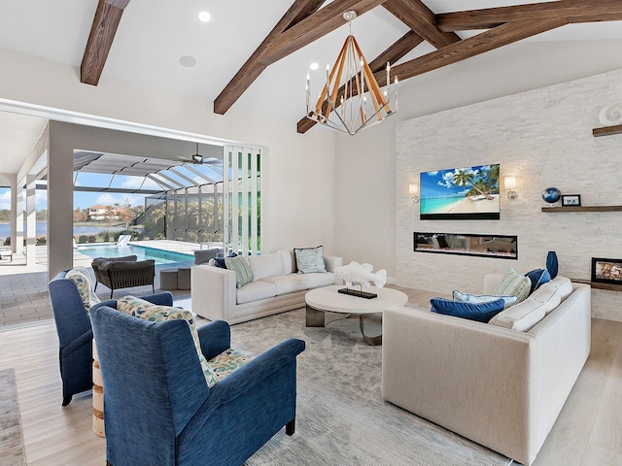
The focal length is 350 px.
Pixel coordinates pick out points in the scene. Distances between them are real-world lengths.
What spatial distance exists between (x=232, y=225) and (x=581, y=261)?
5321 millimetres

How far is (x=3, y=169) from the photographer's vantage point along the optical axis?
1014 cm

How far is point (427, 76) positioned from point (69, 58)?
211 inches

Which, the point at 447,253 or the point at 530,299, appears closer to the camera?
the point at 530,299

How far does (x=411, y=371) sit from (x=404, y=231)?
4373 millimetres

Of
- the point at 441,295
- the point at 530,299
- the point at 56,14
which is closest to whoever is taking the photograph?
the point at 530,299

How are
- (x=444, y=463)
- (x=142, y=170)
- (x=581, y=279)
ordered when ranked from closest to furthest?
(x=444, y=463) → (x=581, y=279) → (x=142, y=170)

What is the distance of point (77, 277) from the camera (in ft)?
8.07

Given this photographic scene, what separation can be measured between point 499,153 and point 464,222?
3.81 ft

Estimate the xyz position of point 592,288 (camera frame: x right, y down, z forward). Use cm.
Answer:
(363, 72, 450)

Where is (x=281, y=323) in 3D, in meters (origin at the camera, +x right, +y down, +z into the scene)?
(-0.36, 1.11, 4.27)

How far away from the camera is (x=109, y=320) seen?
145cm

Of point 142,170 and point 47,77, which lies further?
point 142,170

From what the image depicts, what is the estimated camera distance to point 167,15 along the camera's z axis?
390cm

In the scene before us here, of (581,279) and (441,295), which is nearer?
(581,279)

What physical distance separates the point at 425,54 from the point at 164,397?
566 cm

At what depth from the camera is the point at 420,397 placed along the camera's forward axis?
7.27ft

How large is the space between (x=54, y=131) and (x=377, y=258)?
6226mm

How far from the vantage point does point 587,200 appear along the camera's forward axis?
446 cm

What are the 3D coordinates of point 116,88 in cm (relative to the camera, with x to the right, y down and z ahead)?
(-260, -192, 464)

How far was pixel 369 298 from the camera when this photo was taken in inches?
148

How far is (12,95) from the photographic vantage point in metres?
3.91

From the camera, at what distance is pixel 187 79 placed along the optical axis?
500 cm
